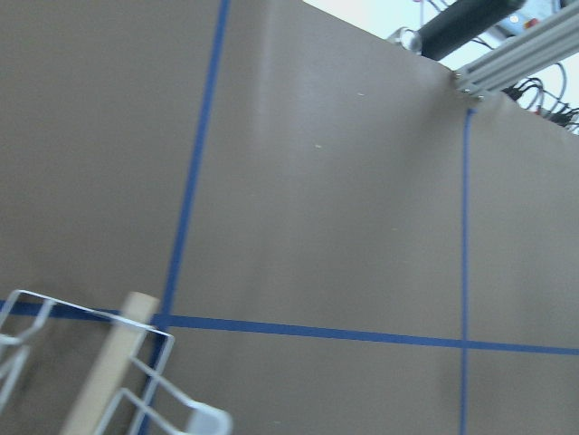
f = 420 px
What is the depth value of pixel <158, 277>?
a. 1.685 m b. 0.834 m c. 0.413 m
c
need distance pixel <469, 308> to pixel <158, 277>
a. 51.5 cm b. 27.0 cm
a
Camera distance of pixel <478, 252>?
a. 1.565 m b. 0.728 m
b
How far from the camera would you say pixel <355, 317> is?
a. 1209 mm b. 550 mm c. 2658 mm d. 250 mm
b
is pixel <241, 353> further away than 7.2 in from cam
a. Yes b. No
a
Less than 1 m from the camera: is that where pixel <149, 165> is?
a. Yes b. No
a
